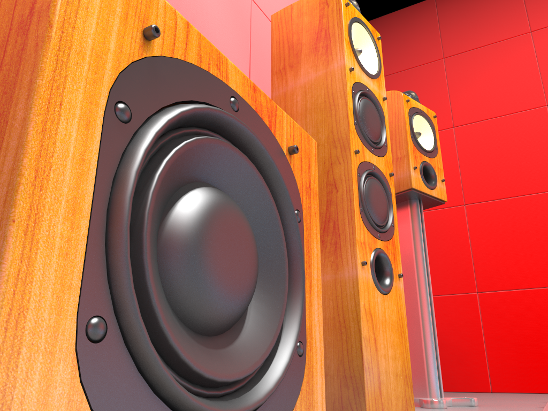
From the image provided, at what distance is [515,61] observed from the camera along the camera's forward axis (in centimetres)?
281

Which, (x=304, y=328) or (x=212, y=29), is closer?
(x=304, y=328)

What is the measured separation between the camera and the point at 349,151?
1034 mm

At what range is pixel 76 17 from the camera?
0.93 ft

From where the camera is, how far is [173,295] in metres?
0.34

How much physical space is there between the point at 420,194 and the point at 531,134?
1.51 meters

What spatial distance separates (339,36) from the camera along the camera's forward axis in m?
1.14

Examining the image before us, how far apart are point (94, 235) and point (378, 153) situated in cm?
95

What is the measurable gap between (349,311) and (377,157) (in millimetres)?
391

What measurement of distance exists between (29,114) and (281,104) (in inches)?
39.3

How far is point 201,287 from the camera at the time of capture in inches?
13.5

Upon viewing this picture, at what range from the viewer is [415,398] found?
53.8 inches

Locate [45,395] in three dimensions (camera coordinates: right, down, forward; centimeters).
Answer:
(-11, 9, 23)

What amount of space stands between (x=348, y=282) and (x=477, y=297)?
1874 mm

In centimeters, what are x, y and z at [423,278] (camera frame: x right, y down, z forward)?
(47, 23, 149)

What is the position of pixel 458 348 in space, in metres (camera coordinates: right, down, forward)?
(0.98, 0.76, 2.51)

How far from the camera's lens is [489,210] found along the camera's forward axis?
8.65 ft

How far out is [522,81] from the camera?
275cm

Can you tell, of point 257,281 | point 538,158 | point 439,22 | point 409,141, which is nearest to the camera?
point 257,281

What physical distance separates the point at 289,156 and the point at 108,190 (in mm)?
259

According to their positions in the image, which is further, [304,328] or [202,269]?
[304,328]

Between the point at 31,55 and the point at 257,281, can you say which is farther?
the point at 257,281

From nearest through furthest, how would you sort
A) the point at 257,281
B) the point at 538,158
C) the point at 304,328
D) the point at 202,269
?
the point at 202,269, the point at 257,281, the point at 304,328, the point at 538,158
